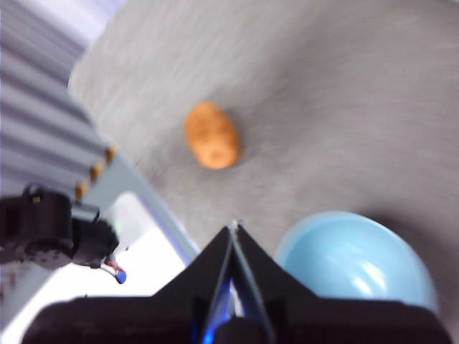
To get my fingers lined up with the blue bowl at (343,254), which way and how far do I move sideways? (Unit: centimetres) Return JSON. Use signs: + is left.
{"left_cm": -10.5}
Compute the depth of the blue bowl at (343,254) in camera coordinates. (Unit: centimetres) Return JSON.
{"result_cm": 31.3}
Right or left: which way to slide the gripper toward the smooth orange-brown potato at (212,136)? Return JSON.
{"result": "left"}
